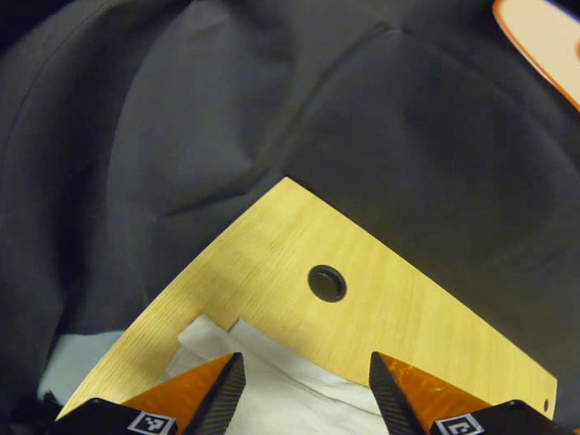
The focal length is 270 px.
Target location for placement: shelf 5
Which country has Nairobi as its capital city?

Kenya

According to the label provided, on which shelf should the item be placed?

Shelf 5

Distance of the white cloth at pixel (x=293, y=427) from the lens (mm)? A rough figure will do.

Approximately 174 millimeters

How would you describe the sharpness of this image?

The image is somewhat soft and slightly blurry.

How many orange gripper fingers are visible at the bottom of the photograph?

Two

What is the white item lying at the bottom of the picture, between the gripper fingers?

A piece of white cloth

